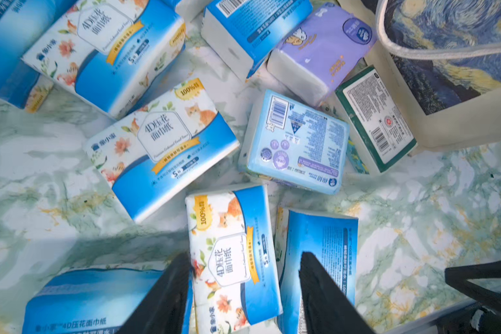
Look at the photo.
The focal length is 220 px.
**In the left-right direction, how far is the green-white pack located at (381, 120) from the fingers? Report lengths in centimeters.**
Right: 21.4 centimeters

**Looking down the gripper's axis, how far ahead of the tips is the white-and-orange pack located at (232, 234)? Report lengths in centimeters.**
~10.3 centimeters

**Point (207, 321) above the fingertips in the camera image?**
No

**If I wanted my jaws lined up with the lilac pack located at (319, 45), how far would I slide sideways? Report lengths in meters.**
Right: 0.109 meters

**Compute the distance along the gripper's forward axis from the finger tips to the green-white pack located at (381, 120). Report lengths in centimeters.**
~24.8 centimeters

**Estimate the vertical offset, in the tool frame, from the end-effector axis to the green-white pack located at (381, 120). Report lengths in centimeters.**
Down: 3.6 centimeters

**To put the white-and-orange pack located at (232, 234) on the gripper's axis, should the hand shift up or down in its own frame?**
Down

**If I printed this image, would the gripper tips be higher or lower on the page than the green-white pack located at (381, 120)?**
Lower

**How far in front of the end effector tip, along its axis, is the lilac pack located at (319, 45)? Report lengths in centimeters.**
~26.5 centimeters

